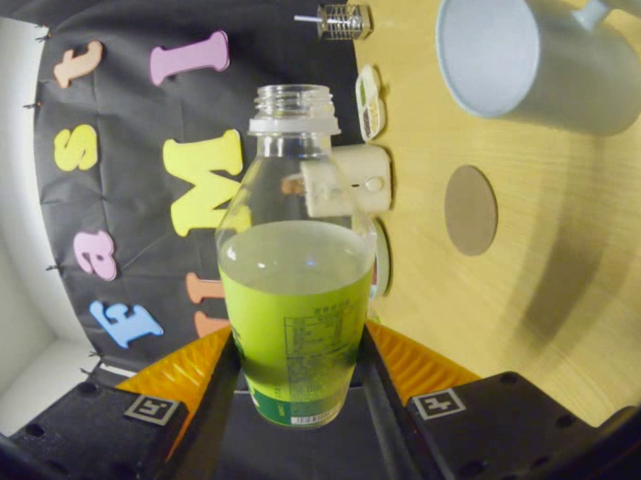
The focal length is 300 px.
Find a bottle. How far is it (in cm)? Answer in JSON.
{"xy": [297, 236], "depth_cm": 9.6}
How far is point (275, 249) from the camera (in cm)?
9.5
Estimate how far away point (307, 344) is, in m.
0.099
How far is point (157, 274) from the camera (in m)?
0.928
